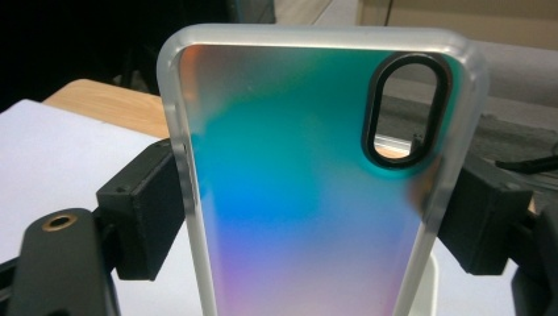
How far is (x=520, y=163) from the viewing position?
1.097 m

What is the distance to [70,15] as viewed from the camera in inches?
46.82

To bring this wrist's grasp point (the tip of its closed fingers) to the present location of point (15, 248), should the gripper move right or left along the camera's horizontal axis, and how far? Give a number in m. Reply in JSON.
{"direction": "left", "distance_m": 0.314}

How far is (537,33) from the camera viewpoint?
1123 mm

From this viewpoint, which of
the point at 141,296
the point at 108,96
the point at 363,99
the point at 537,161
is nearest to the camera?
the point at 363,99

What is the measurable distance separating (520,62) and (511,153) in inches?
27.87

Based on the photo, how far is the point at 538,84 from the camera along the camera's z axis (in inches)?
55.90

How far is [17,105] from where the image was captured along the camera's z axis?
51.2cm

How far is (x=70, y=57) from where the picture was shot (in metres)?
1.233

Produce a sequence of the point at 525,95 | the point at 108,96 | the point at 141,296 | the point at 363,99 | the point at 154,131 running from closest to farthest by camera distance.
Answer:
the point at 363,99, the point at 141,296, the point at 154,131, the point at 108,96, the point at 525,95

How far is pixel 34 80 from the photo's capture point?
3.692 feet

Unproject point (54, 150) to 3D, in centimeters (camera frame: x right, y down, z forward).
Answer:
(-33.9, -1.0, 42.9)

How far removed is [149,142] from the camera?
0.425 meters

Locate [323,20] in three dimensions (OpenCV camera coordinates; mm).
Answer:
(338, -1042, 2164)

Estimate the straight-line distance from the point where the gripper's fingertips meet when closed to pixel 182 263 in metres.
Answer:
0.242

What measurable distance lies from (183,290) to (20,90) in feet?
4.143

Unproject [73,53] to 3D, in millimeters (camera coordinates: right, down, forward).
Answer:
(-898, -456, 1240)

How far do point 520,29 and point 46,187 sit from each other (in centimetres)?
158.2

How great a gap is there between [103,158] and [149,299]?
0.749ft

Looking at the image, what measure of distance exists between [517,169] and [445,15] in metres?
0.688

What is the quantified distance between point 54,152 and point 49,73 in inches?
40.11

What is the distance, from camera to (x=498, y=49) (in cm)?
165.2

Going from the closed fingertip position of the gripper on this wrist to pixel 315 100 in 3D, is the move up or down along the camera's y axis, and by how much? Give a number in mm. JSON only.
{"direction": "up", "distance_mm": 20}

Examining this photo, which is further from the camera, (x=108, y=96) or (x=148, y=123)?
(x=108, y=96)

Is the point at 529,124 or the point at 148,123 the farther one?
the point at 529,124

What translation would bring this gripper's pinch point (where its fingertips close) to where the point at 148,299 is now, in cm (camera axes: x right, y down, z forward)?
(-13.7, 13.3, 16.8)
